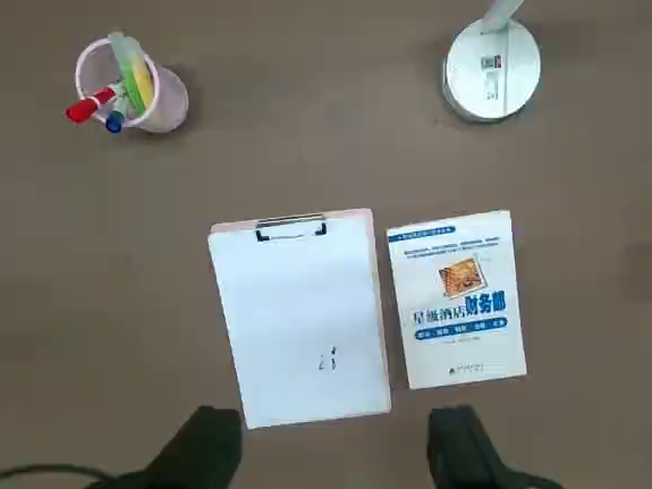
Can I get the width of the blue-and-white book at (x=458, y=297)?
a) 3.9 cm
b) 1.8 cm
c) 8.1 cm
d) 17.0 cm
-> d)
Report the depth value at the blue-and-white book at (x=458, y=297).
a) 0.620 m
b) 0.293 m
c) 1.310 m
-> a)
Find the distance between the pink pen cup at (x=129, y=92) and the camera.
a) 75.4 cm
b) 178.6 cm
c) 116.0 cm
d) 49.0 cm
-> d)
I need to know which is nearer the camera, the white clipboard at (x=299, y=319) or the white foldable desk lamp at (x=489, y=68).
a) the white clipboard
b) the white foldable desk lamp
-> b)
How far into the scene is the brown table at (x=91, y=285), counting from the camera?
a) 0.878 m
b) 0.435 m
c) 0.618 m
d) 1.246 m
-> c)
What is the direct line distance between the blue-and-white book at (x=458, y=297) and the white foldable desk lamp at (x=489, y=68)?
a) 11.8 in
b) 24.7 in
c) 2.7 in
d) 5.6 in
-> a)
